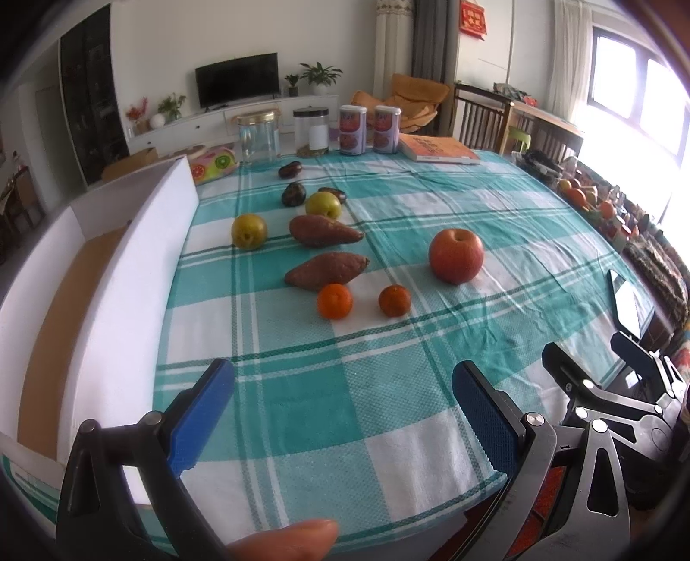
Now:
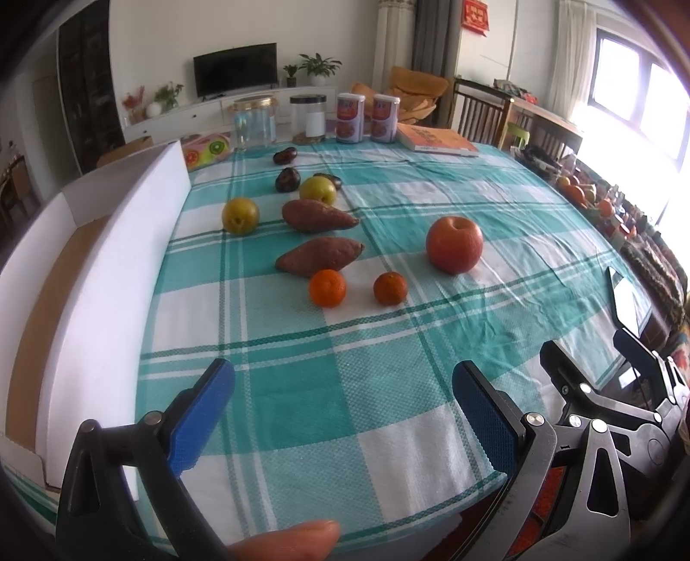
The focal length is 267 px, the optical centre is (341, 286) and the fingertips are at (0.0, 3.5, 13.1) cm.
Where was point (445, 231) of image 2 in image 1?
[446, 243]
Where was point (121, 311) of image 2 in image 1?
[136, 325]
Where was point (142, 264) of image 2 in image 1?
[155, 278]
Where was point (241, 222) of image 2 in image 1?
[250, 238]
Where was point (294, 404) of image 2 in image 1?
[306, 411]
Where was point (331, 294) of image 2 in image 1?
[339, 306]
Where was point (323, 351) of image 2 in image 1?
[332, 361]
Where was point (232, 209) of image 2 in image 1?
[241, 225]
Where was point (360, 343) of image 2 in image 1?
[367, 353]
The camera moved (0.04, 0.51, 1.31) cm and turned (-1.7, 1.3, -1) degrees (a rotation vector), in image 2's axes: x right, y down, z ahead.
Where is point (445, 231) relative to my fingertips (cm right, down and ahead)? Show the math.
Match in image 1: (446, 243)
Lens distortion: small
Corrected for the turn = (446, 243) rotated by (1.7, -1.3, 1) degrees = (440, 237)
Disparity in y = 237 - 231 = 6 px, too small to triangulate
Depth by eye: about 26.2 cm
Right of the camera: about 10.9 cm
Down from the camera: about -5.7 cm
From the fingertips = (right, down, depth) - fingertips = (10.9, -5.7, 26.2) - (0.0, 3.5, 13.1) = (10.9, -9.2, 13.1) cm
Would closing now pinch that exact spot? no
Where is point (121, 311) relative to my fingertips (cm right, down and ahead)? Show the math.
Match in image 1: (136, 325)
Lens distortion: too large to triangulate
Depth by eye: about 17.7 cm
Right of the camera: about -19.6 cm
Down from the camera: about 2.3 cm
From the fingertips = (right, down, depth) - fingertips = (-19.6, 2.3, 17.7) - (0.0, 3.5, 13.1) = (-19.6, -1.2, 4.6) cm
Would closing now pinch that exact spot? no
